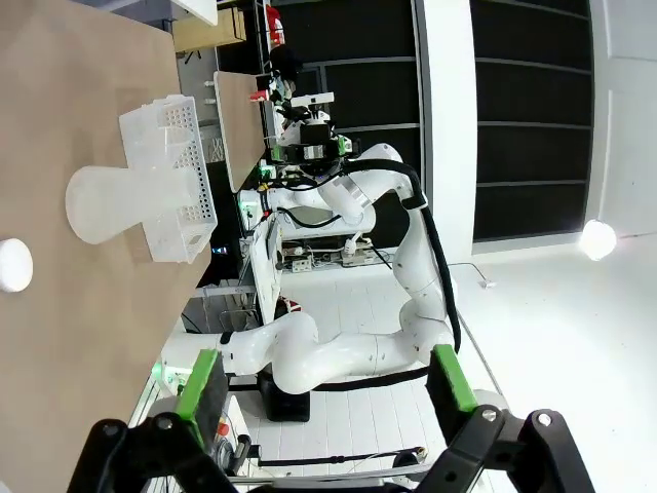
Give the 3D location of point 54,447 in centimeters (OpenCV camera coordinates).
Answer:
(-29.6, 21.2, 28.6)

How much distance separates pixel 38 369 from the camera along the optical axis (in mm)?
295

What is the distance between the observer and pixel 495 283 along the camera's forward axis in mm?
4492

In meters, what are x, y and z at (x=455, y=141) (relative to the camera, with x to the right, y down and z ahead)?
(1.669, -1.445, 4.461)

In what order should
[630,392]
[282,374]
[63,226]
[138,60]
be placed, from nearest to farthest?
[63,226], [138,60], [282,374], [630,392]

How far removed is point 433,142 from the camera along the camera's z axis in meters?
4.471

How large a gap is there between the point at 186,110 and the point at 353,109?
4.155m

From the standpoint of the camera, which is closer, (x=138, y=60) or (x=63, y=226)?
(x=63, y=226)

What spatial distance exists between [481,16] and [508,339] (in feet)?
12.933

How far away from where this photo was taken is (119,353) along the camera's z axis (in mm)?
469

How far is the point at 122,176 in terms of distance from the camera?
39.6 centimetres

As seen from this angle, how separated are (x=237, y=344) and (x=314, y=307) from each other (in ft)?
11.761

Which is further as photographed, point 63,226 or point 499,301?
point 499,301

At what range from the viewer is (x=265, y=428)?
2.944m

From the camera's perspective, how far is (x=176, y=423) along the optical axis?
0.303 feet

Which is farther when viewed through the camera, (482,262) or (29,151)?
(482,262)

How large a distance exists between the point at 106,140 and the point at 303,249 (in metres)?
4.405

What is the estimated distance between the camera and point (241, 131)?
1.974 m

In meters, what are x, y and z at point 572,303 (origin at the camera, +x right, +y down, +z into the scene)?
(3.072, 0.628, 3.902)

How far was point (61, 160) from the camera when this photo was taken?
0.368 meters

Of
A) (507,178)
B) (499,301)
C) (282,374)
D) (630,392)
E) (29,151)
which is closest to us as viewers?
(29,151)

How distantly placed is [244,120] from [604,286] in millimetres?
4893

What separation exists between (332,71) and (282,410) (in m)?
3.867
